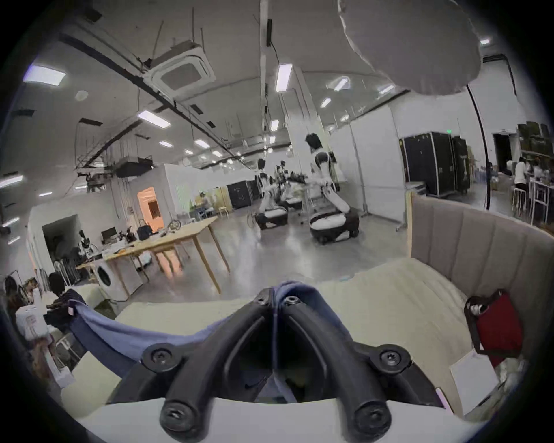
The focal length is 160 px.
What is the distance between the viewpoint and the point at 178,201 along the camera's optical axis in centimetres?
614.5

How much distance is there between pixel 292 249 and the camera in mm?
2372

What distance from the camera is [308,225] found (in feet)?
10.571

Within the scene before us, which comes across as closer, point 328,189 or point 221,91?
point 328,189

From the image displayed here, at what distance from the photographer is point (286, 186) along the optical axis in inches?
184.67

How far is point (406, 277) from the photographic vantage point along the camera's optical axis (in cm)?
58.9

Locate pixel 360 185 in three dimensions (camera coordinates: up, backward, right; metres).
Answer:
(0.696, -2.800, 1.582)

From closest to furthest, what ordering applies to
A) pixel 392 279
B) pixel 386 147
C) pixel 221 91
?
pixel 392 279 < pixel 386 147 < pixel 221 91

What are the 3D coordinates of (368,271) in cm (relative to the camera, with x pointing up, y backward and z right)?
(-26.6, -75.6, 48.2)

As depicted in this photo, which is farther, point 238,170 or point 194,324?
point 238,170

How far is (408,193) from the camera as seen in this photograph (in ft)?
2.197

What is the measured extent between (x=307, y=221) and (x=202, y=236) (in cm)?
323.8

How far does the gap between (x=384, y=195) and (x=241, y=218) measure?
453.8cm

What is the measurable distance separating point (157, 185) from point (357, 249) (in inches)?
289.35

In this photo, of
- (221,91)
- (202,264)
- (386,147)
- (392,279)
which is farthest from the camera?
(221,91)

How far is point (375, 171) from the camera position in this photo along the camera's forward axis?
2275 millimetres

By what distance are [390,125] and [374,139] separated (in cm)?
41.1

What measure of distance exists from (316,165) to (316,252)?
1.153m

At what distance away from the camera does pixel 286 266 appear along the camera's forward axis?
1937 mm

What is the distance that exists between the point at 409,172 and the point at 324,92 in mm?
5526

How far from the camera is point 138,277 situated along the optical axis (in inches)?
80.04

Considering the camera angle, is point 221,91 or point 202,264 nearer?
point 202,264

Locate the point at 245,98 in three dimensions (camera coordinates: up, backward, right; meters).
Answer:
(5.283, -5.658, -1.376)
